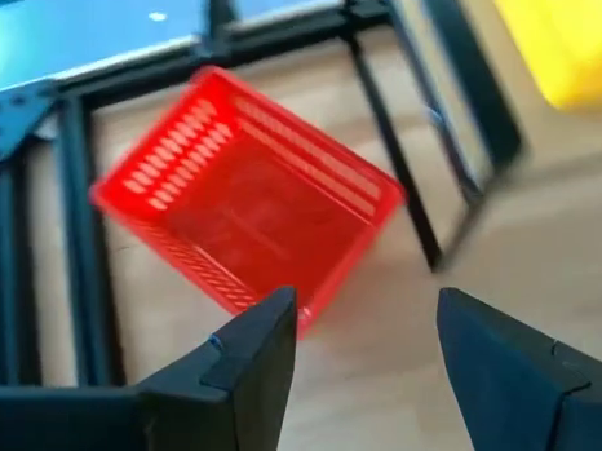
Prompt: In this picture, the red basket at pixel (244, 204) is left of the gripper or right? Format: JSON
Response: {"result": "left"}

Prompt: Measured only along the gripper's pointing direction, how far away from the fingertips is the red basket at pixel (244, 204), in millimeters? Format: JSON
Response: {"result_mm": 194}

